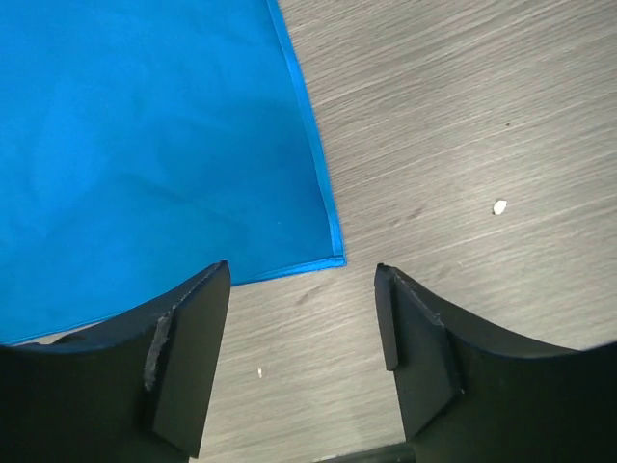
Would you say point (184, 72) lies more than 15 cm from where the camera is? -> yep
